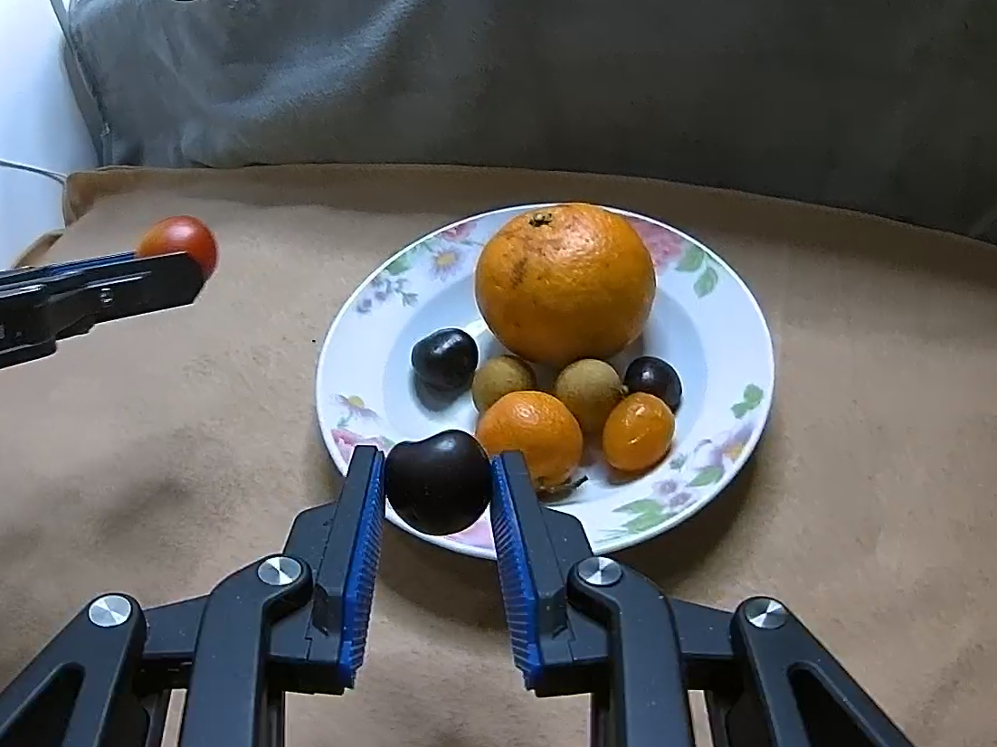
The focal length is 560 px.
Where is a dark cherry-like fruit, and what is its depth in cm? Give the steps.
Pixel: (444, 359)
Opposite edges: (444, 329), (444, 392)
Size in the image = 392 − 329 = 63 px
True size ≈ 2.6 cm
Distance from the camera = focal length × true size / size in the image = 560 × 2.6 / 63 = 23.1 cm
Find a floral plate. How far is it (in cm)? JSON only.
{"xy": [706, 326], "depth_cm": 21.1}
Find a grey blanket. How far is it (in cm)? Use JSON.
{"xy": [831, 44], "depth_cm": 18.9}
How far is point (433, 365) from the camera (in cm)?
22.8
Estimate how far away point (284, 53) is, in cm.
32.2
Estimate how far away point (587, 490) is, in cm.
18.3
